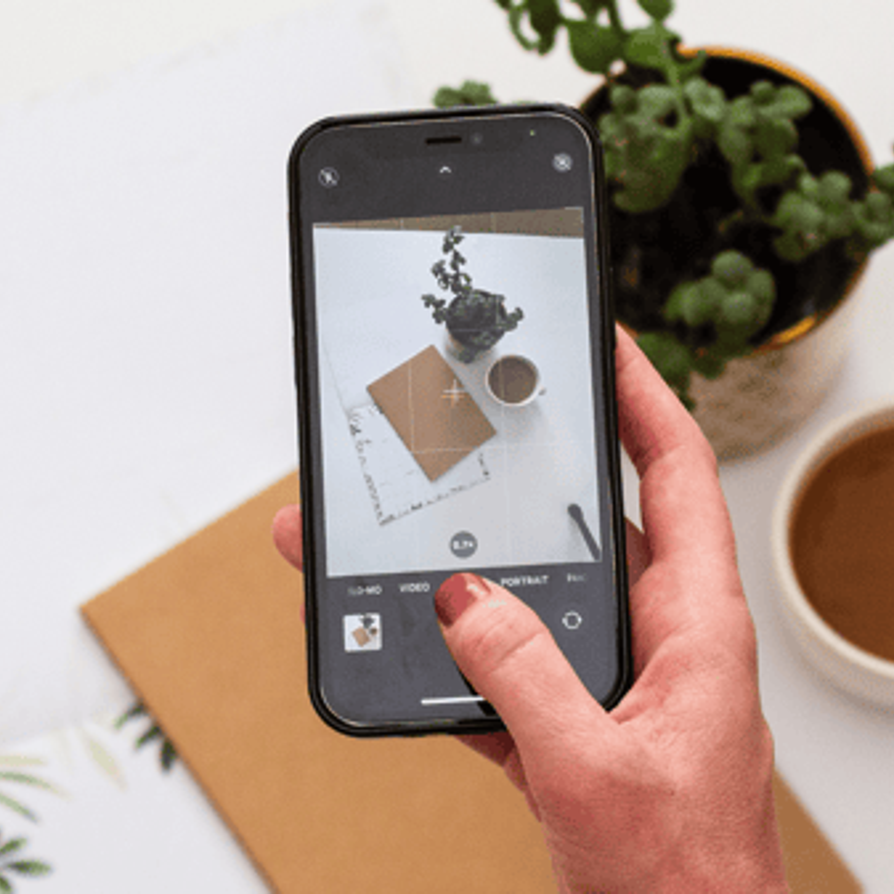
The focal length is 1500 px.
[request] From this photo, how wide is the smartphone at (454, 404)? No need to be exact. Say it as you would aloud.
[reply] seventy-nine millimetres
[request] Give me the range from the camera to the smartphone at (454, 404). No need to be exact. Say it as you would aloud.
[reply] three hundred seventy-nine millimetres
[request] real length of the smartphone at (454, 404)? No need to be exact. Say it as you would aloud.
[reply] one hundred fifty-five millimetres
